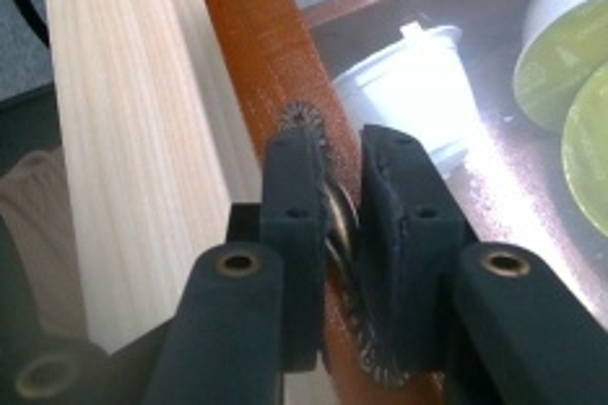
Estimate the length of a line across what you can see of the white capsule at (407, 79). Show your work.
True size ≈ 3.1 cm
Endpoints: (368, 58), (476, 116)
Size in the image = √((476 - 368)² + (116 - 58)²) = 123 px
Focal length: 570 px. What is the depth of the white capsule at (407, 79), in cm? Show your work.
Depth = focal length × true size / size in the image = 570 × 3.1 / 123 = 14.4 cm
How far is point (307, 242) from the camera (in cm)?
7.9
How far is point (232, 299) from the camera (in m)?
0.06
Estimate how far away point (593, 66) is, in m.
0.15
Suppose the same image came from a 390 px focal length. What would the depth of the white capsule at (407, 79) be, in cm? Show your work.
Depth = focal length × true size / size in the image = 390 × 3.1 / 123 = 9.8 cm
